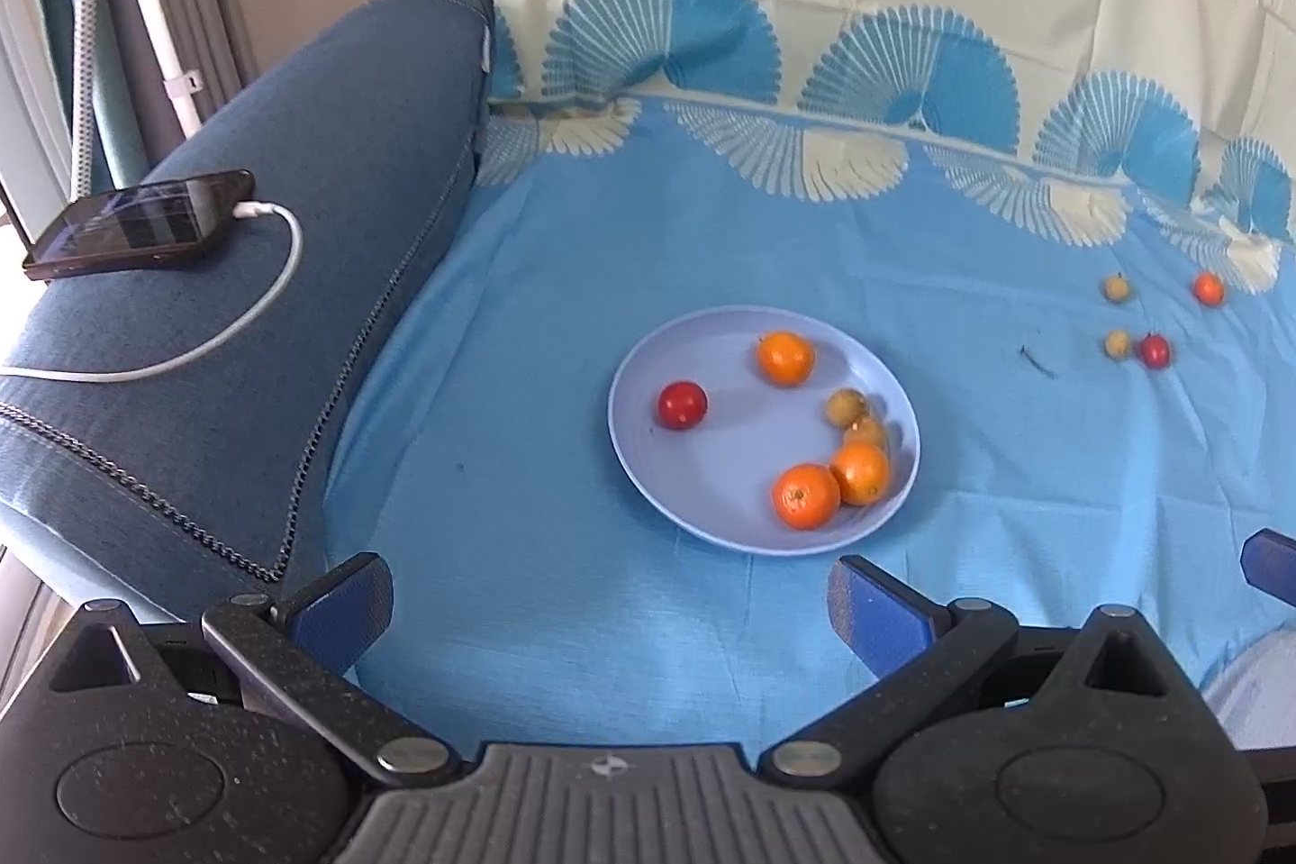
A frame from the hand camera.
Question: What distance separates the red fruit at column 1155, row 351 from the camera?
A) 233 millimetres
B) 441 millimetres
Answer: B

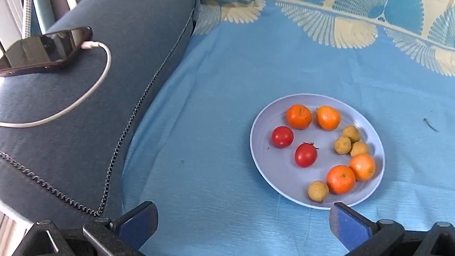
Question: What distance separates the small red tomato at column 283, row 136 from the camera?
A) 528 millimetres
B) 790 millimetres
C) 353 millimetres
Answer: C

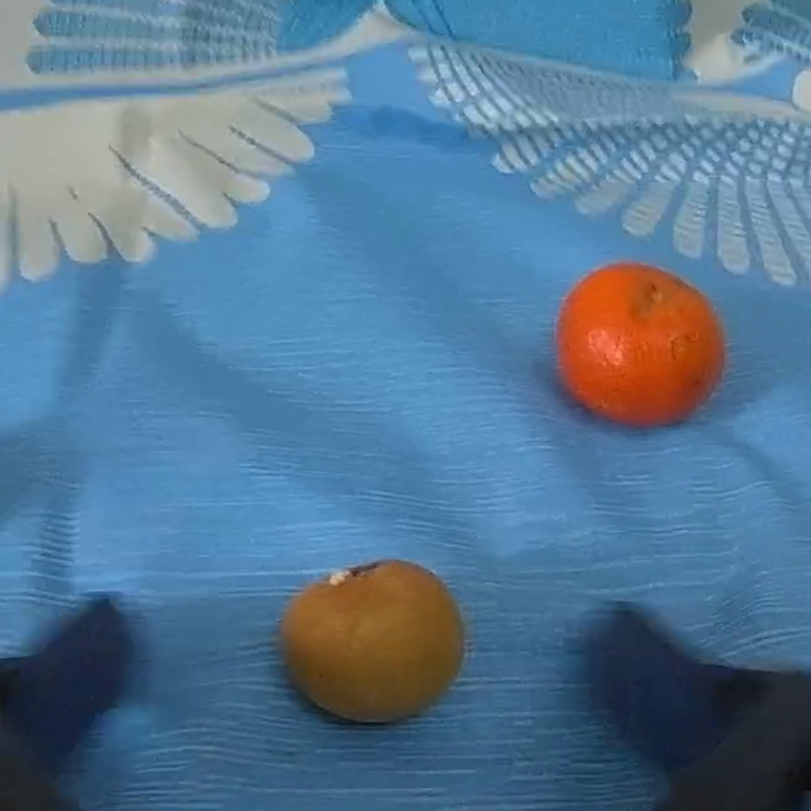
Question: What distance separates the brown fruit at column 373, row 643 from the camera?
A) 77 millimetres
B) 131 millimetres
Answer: B

